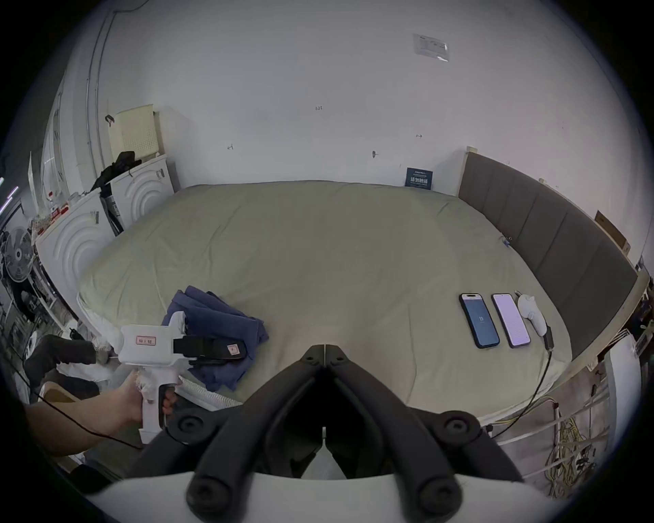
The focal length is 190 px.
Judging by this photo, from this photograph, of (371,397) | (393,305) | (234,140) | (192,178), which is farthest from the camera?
(192,178)

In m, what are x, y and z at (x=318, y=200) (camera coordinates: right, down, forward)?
(-0.037, -0.276, 0.845)

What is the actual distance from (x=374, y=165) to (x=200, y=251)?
106.1 centimetres

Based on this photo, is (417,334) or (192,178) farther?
(192,178)

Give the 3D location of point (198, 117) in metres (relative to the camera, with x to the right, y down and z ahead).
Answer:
(-0.939, -1.054, 0.941)

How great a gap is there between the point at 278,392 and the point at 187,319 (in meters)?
0.322

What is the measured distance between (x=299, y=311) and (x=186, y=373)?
0.890 ft

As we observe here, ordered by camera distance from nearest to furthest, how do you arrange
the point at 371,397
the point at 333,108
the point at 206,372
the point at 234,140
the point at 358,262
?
the point at 371,397, the point at 206,372, the point at 358,262, the point at 333,108, the point at 234,140

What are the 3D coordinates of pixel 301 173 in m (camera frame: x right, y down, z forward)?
(-0.167, -0.580, 1.179)

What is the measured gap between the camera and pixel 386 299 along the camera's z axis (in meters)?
0.412

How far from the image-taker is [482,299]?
386 millimetres

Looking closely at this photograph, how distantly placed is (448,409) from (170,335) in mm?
470

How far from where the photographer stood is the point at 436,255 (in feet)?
1.729

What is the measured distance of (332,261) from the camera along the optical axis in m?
0.510

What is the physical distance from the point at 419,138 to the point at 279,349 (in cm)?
127.2

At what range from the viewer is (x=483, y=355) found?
0.285m

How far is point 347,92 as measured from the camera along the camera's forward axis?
2.714 ft

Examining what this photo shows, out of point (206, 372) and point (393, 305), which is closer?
point (206, 372)

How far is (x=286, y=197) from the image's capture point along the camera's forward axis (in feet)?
2.925

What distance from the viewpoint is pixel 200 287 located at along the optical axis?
1.410 feet

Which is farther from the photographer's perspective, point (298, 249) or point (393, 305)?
point (298, 249)

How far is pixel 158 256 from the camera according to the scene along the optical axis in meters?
0.530

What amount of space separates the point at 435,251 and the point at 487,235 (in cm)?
30.1
